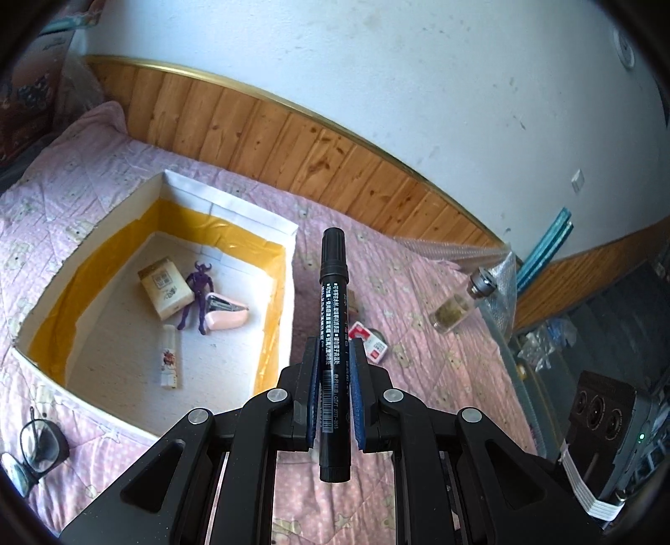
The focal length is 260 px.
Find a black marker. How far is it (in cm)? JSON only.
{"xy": [336, 439], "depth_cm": 9.4}
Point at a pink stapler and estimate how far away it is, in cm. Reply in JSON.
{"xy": [226, 313], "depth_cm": 31.2}
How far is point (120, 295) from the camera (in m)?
0.256
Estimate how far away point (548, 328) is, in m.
1.373
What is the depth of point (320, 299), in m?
0.461
